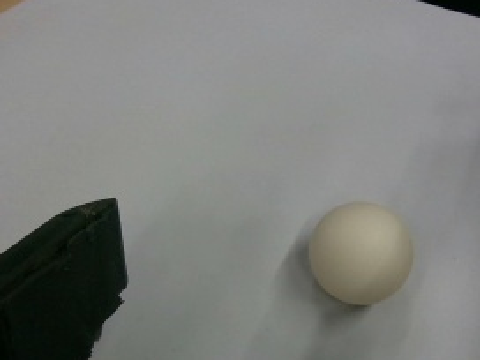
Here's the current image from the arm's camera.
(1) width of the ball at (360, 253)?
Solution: Approx. 0.038 m.
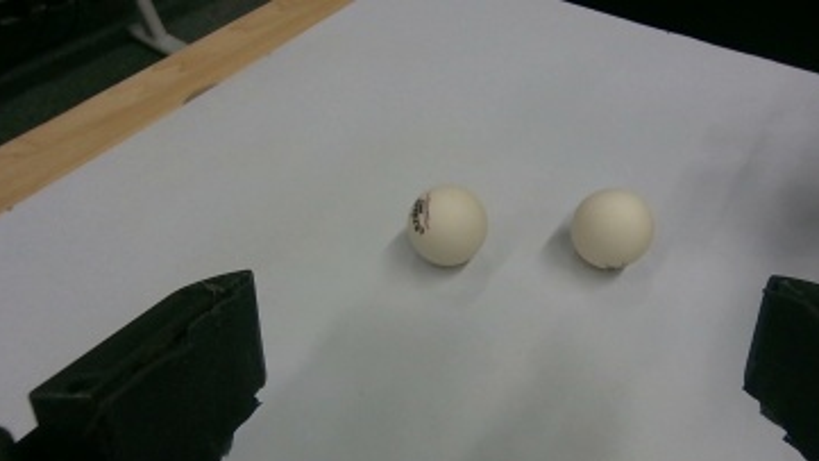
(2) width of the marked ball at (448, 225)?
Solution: Approx. 0.038 m.
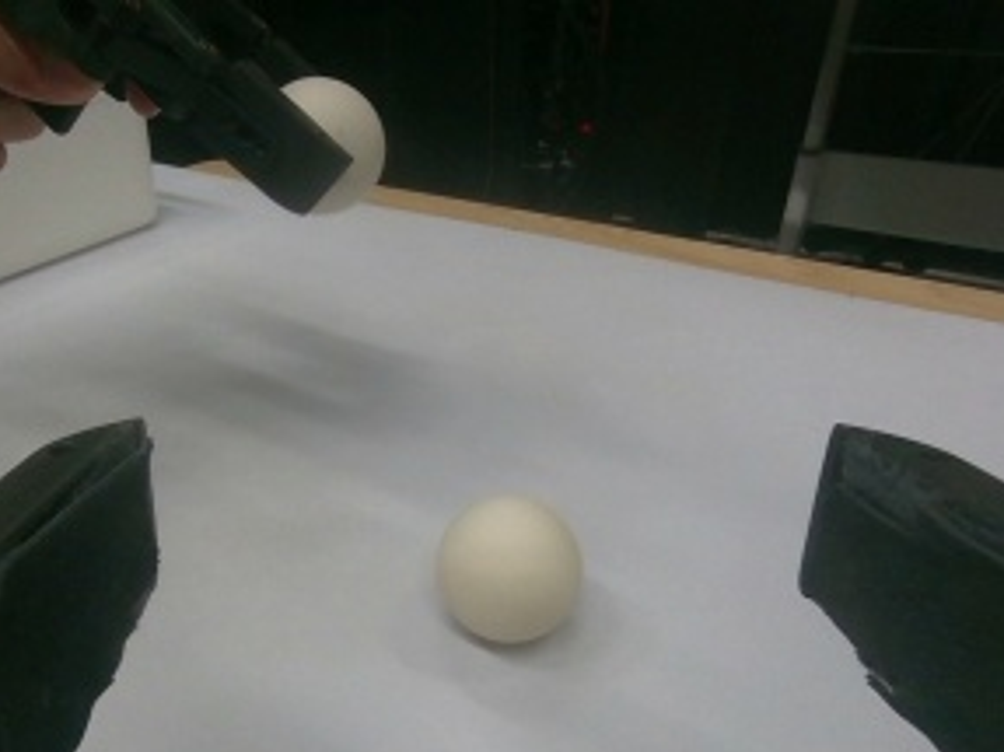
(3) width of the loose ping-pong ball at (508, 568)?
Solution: Approx. 0.039 m.
